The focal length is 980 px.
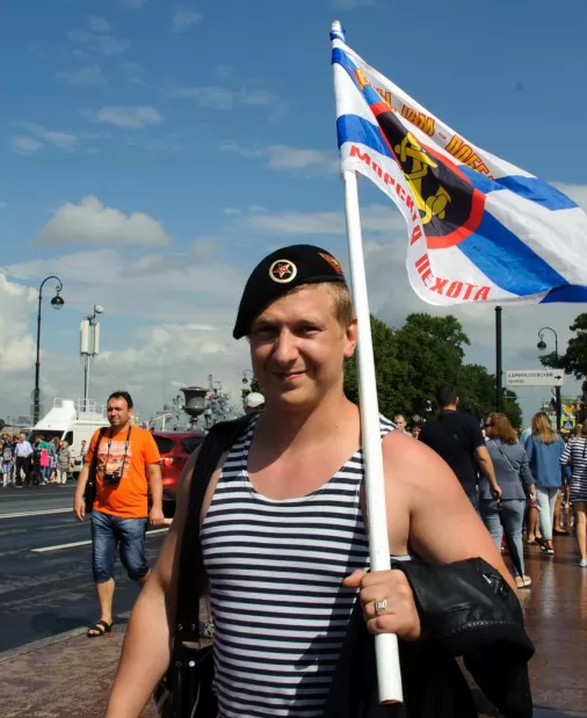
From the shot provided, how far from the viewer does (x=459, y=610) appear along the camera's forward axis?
189 cm

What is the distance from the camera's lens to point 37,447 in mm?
37087

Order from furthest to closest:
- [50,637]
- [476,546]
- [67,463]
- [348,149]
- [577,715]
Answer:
[67,463], [50,637], [577,715], [348,149], [476,546]

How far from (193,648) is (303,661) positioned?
1.27ft

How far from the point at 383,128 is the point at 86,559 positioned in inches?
442

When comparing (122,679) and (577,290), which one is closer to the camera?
(122,679)

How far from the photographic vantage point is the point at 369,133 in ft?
10.2

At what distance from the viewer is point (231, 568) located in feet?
7.39

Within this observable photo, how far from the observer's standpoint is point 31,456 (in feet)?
117

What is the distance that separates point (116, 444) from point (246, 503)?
606 centimetres

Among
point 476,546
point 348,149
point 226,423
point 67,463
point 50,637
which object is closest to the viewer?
point 476,546

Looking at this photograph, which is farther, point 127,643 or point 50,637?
point 50,637

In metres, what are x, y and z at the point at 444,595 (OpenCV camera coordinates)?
(0.29, 0.46, 1.90)

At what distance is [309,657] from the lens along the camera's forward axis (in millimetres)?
2139

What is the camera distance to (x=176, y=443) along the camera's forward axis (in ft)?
66.2

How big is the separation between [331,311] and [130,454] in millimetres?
6036

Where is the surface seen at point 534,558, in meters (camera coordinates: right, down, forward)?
(3.24, 2.68, 13.21)

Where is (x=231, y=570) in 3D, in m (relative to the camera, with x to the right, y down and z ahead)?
(-0.14, 0.48, 2.25)

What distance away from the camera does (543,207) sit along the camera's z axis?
11.1 feet

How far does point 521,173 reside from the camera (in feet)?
11.5

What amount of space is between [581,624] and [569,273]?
5.73 m

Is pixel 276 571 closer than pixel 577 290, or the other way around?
pixel 276 571

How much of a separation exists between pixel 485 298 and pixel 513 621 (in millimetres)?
1465
